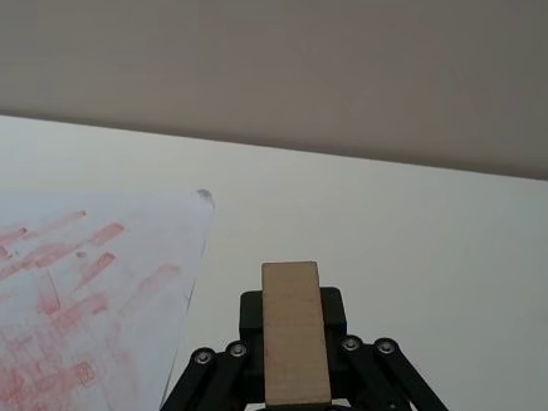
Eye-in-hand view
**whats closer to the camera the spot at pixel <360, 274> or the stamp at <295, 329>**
stamp at <295, 329>

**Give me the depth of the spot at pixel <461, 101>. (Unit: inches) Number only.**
13.1

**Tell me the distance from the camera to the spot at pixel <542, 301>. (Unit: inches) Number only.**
10.6

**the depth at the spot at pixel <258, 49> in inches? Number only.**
13.8

